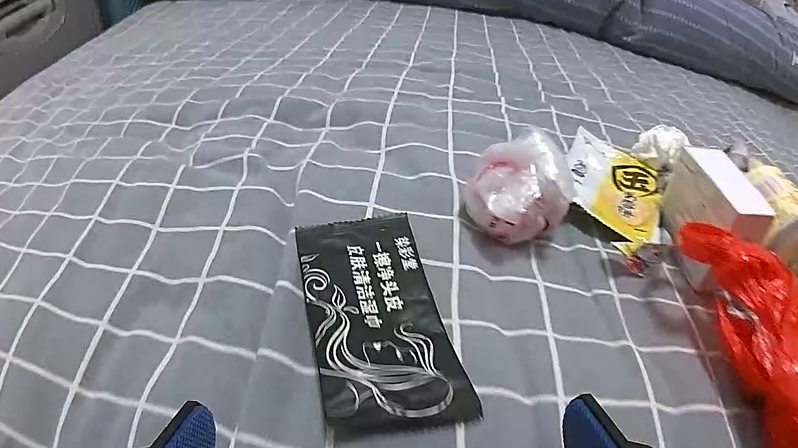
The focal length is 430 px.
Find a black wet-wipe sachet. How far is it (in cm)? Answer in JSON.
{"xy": [388, 367], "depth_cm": 17.2}
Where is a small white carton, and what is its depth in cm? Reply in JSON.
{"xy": [709, 189], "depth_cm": 20.1}
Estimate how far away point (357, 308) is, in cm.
19.3
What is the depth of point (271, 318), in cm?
18.7
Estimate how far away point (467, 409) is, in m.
0.162
